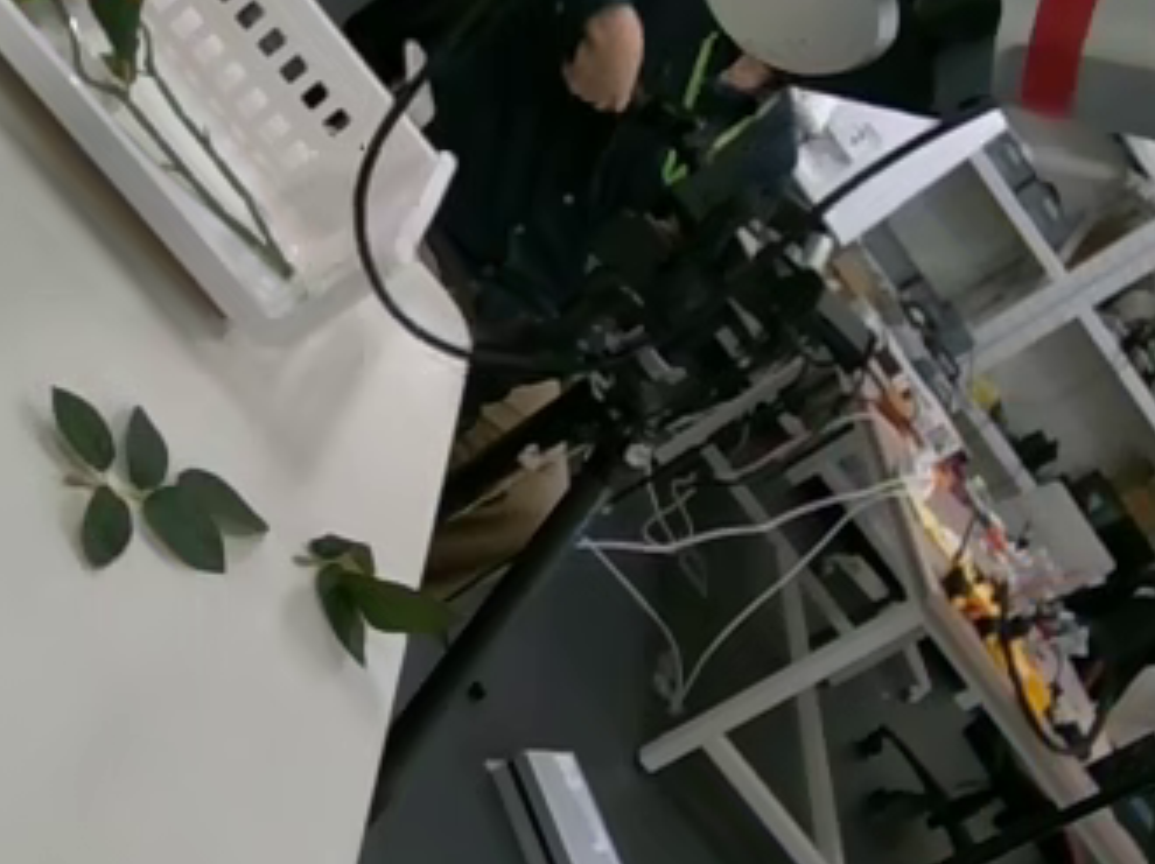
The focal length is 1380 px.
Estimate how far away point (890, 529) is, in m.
2.873
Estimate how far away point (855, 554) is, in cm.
426.2
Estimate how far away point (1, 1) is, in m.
0.767
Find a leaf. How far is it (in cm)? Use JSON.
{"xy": [173, 519], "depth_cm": 67.9}
